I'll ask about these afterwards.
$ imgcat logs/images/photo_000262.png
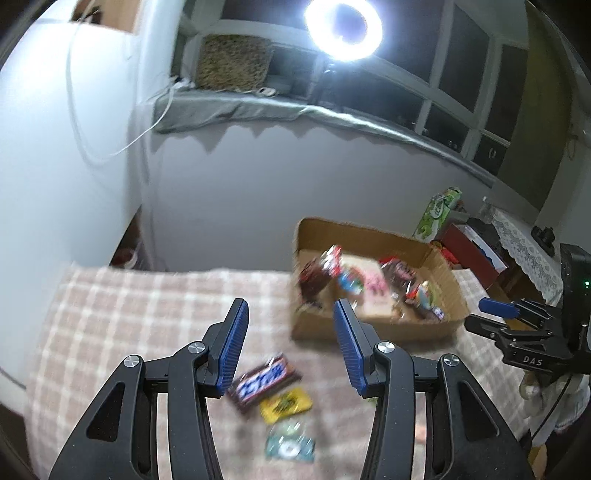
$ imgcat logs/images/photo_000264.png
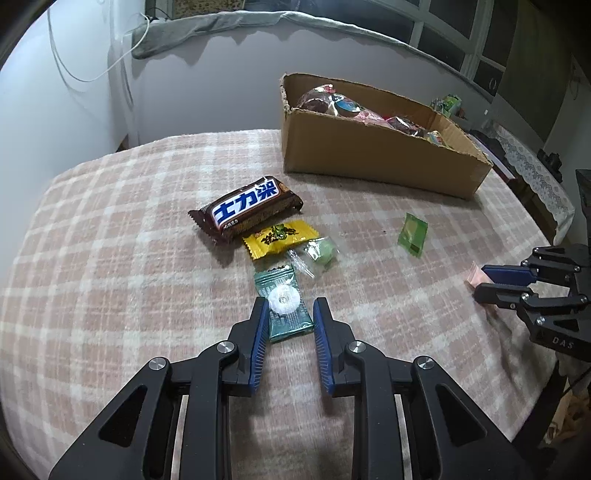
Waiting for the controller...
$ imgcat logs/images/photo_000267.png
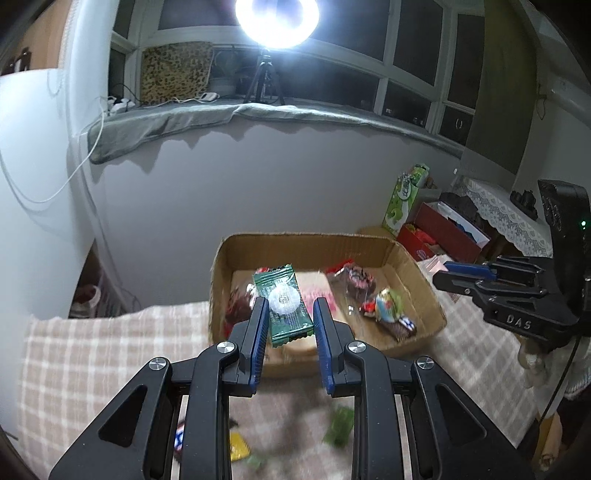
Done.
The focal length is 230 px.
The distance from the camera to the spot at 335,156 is sixty-seven centimetres.
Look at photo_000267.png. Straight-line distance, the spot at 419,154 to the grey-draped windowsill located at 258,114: sixty-seven centimetres.
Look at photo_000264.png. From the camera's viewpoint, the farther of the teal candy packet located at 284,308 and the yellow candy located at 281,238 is the yellow candy.
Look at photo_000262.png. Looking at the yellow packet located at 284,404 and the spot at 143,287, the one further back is the spot at 143,287.
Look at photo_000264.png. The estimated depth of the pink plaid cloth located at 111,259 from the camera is thirteen centimetres.
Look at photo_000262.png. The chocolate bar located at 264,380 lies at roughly nineteen centimetres from the camera.
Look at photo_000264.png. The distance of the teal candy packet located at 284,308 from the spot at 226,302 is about four centimetres.
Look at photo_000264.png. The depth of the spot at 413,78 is fifty-seven centimetres.
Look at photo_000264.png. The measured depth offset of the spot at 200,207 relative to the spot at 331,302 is three centimetres.
